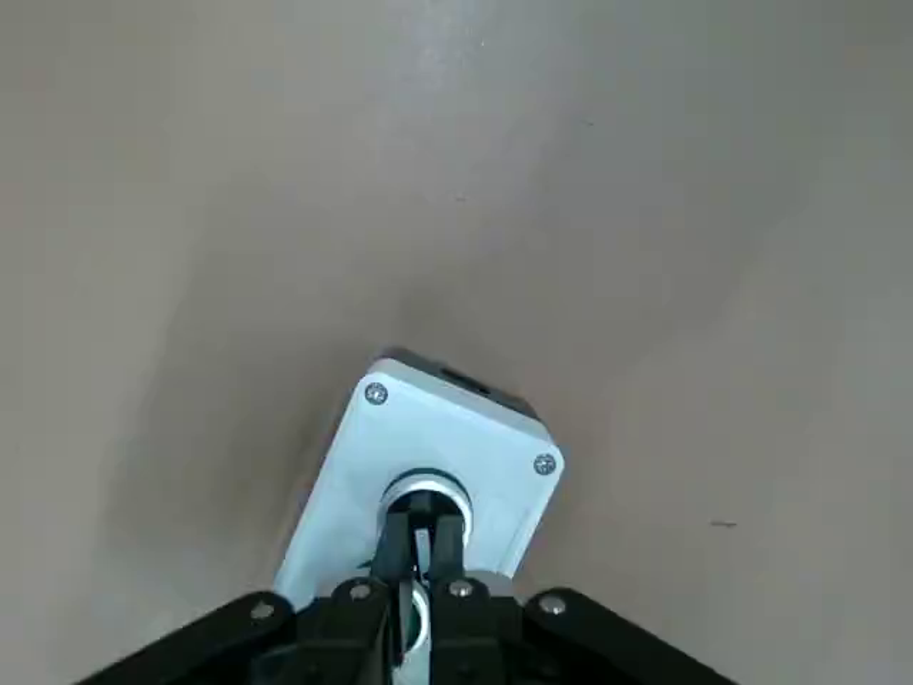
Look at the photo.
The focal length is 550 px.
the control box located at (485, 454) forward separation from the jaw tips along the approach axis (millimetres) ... 18
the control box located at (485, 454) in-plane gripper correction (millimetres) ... right by 17, then up by 19
